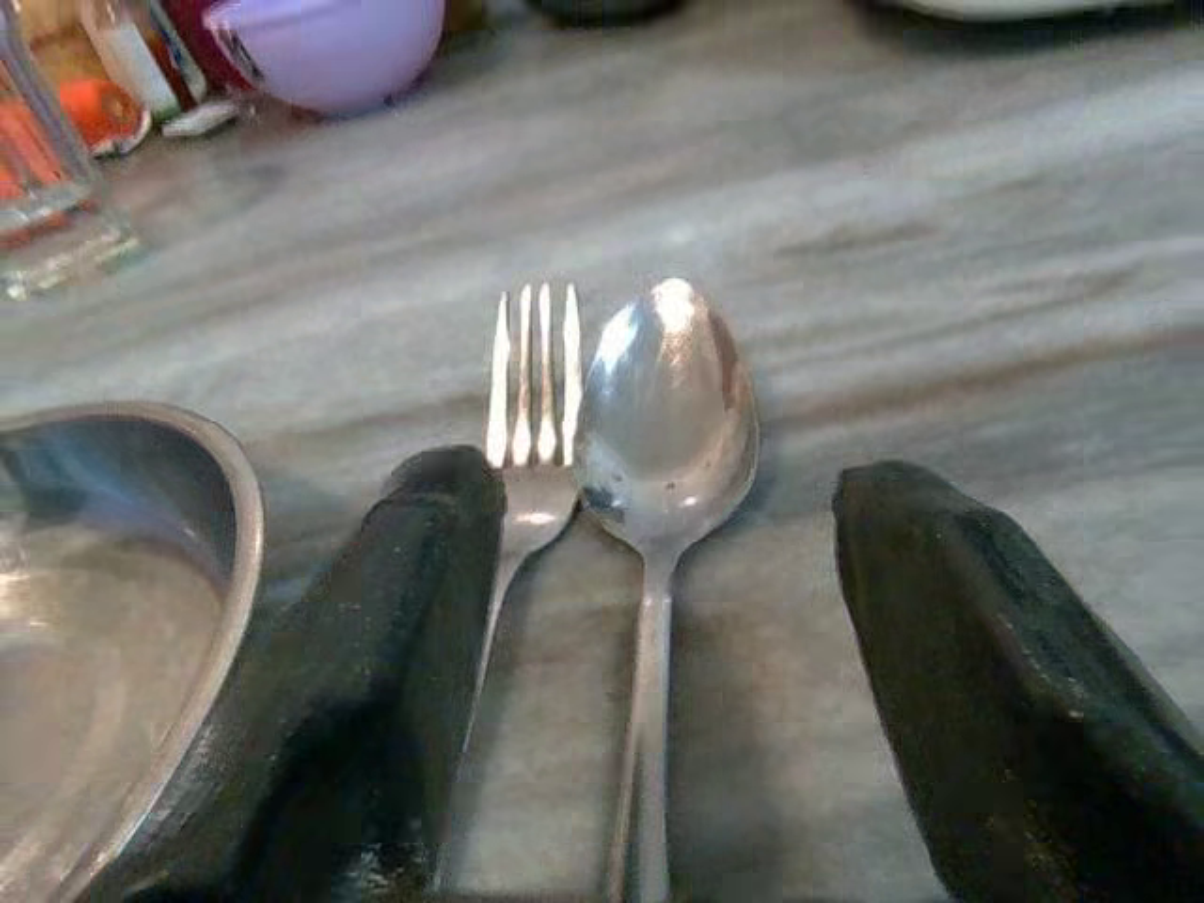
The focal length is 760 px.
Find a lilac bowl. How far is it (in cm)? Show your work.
Pixel: (335, 57)
Edges: (230, 57), (431, 57)
Apparent size = 431 - 230 = 201 px
True size ≈ 10.6 cm
Depth = focal length × true size / apparent size = 760 × 10.6 / 201 = 40.1 cm
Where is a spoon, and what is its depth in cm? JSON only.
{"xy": [670, 433], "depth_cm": 13.4}
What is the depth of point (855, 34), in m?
0.329
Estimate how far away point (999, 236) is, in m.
0.193
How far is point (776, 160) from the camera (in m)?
0.252
